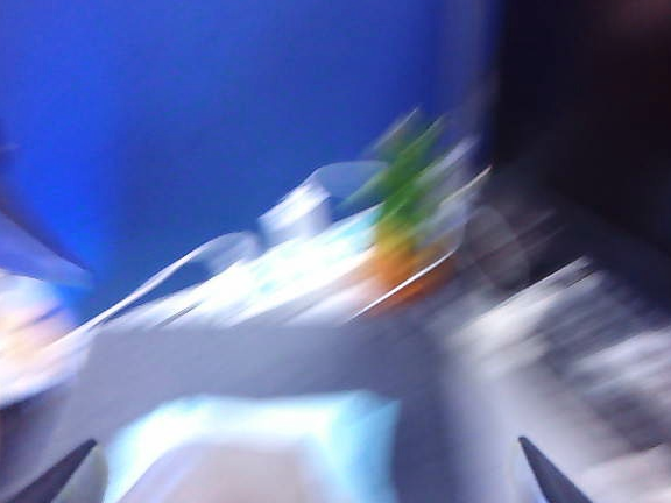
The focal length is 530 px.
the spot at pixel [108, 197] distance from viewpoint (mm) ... 596
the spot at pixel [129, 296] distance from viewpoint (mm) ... 674
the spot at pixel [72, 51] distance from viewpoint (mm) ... 505
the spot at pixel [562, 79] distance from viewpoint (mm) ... 410
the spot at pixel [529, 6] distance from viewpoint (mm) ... 418
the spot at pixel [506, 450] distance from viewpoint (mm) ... 500
